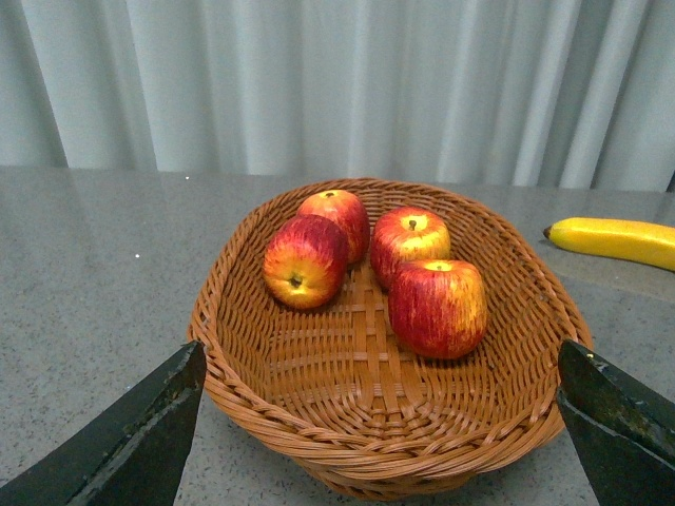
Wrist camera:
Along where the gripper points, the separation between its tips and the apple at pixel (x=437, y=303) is 13.5 centimeters.
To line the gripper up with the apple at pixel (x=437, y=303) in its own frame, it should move 5.3 centimeters to the right and 8.5 centimeters down.
